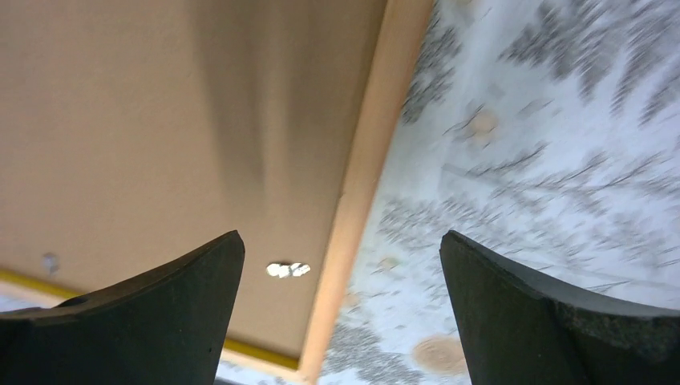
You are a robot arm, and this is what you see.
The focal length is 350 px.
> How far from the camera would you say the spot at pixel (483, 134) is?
0.15 m
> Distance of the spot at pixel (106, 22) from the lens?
0.16 m
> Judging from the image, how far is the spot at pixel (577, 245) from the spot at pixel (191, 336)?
0.18 m
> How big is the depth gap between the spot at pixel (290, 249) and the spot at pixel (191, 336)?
0.11 m
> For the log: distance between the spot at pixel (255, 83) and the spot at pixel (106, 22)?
0.07 m
